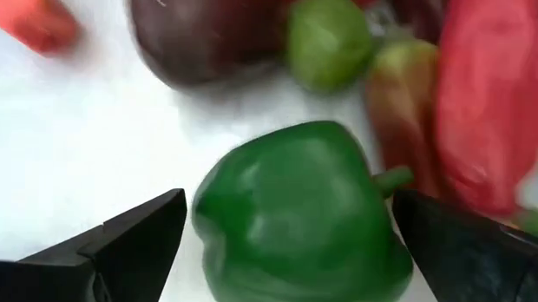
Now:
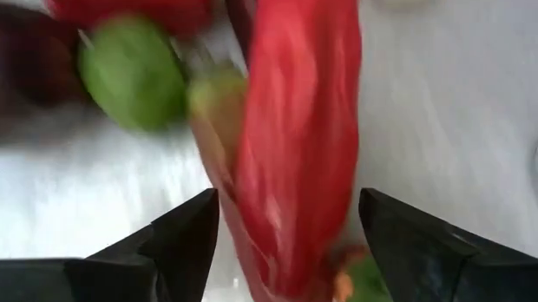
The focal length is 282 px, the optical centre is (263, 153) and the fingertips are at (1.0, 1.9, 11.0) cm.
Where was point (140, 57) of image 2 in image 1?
[346, 21]
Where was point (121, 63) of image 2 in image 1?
[334, 23]
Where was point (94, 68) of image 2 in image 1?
[304, 25]
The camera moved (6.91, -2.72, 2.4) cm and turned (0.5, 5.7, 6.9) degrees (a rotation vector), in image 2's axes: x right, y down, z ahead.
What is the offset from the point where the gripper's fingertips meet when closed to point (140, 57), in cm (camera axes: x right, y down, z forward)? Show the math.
In image 1: (346, 21)
Lens distortion: small
Without the rotation = (346, 21) rotated by (-0.5, -5.7, -6.9) degrees = (300, 20)
Shift in x = 300 - 140 = 160 px
Pixels from centre = 300 - 263 = 37 px
Depth = (focal length * move right - pixels from centre * move ahead) / shift = (282 * 6.91 - 37 * 2.4) / 160 = (1948.62 - 88.8) / 160 = 1859.82 / 160 = 11.6 cm
Right of the camera = (x - centre x) * depth / focal length = (140 - 263) * 11.6 / 282 = -5.1 cm
Down from the camera = (y - centre y) * depth / focal length = (57 - 153) * 11.6 / 282 = -3.9 cm
Offset = (right, down, depth) - fingertips = (-5.1, -3.9, 11.6) - (1.0, 1.9, 11.0) = (-6.1, -5.8, 0.6) cm
If I closed now, would that point be between the fingertips? no
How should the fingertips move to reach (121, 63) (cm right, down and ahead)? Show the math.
In image 1: (334, 23)
Lens distortion: small
Without the rotation = (334, 23) rotated by (-0.5, -5.7, -6.9) degrees = (289, 22)
Shift in x = 289 - 121 = 168 px
Pixels from centre = 289 - 263 = 26 px
Depth = (focal length * move right - pixels from centre * move ahead) / shift = (282 * 6.91 - 26 * 2.4) / 168 = (1948.62 - 62.4) / 168 = 1886.22 / 168 = 11.2 cm
Right of the camera = (x - centre x) * depth / focal length = (121 - 263) * 11.2 / 282 = -5.6 cm
Down from the camera = (y - centre y) * depth / focal length = (63 - 153) * 11.2 / 282 = -3.6 cm
Offset = (right, down, depth) - fingertips = (-5.6, -3.6, 11.2) - (1.0, 1.9, 11.0) = (-6.6, -5.5, 0.2) cm
If I closed now, would that point be between the fingertips? no
